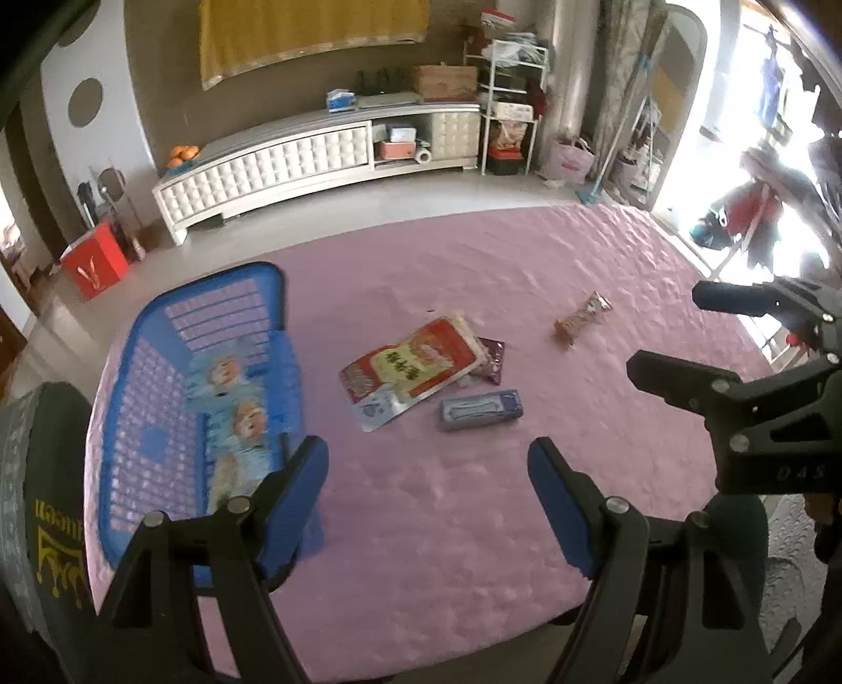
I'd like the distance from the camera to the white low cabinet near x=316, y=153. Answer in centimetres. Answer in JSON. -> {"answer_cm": 122.4}
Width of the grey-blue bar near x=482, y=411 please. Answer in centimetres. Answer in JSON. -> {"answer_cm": 3.1}
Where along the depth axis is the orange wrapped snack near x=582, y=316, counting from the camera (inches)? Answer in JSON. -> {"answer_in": 13.9}
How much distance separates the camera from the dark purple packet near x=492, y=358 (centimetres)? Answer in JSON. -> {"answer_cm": 34.3}
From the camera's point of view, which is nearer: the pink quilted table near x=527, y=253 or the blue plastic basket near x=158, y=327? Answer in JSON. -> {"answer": "blue plastic basket"}
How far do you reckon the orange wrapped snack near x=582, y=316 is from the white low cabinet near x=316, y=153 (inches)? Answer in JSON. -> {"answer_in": 55.8}
